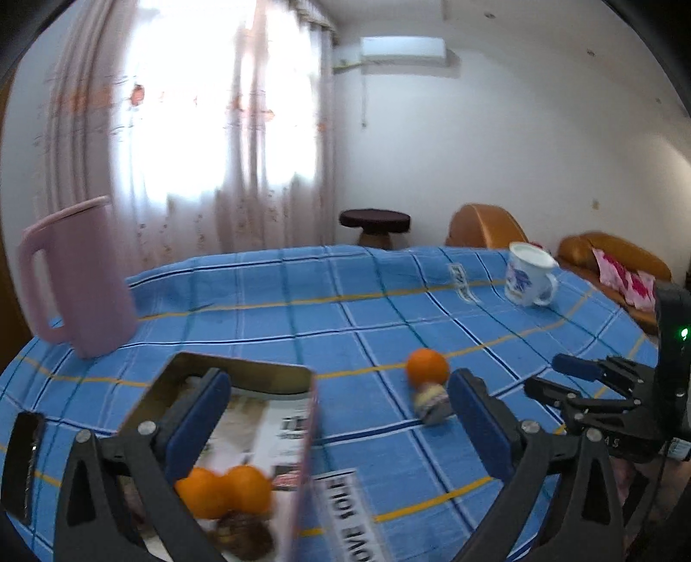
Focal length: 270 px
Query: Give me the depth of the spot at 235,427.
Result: 8.0 in
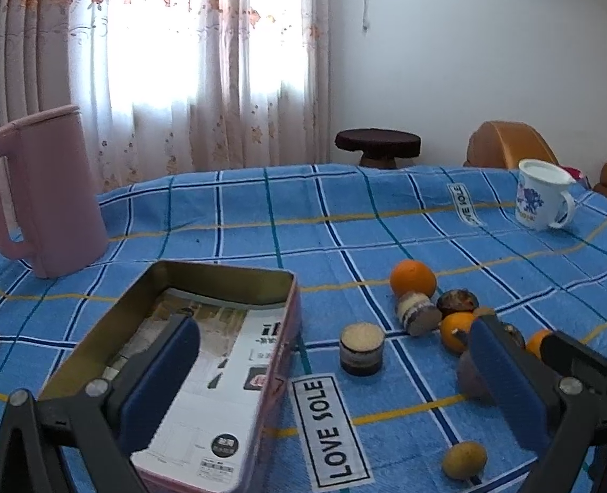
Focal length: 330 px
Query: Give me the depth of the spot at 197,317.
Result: 11.5 in
